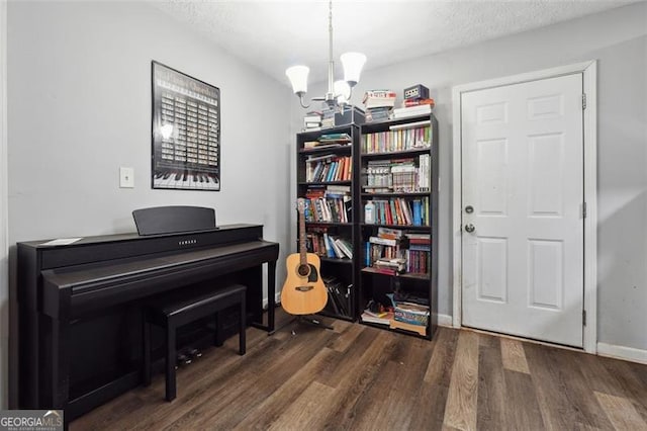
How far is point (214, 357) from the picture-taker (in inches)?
81.2

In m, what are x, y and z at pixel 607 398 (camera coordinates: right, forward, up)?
(1.57, 1.65, -1.01)

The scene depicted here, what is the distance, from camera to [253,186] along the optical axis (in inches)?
113

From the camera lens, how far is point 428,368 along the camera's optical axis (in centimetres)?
195

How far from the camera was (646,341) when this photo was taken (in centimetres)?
200

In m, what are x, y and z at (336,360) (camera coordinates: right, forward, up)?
(0.09, 2.05, -1.00)

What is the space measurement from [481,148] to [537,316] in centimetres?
139

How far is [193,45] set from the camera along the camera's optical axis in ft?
7.55

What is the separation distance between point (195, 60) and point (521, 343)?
132 inches

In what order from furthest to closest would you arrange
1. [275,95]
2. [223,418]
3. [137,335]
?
[275,95], [137,335], [223,418]

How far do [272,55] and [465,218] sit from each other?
2.21 metres

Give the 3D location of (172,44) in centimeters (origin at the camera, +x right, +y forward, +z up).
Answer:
(-109, 215, 124)

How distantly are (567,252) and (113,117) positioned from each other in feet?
10.7

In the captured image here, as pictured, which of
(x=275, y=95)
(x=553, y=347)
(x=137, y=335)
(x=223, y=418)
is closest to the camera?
(x=223, y=418)

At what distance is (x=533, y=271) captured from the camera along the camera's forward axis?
2326 millimetres

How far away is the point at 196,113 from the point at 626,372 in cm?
344

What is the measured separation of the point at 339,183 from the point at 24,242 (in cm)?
216

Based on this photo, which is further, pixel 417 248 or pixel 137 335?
pixel 417 248

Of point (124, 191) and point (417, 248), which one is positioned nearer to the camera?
point (124, 191)

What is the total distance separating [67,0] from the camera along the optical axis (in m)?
1.61

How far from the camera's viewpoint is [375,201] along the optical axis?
270 cm

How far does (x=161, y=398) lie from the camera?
5.40 feet

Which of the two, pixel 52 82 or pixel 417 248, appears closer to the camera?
pixel 52 82
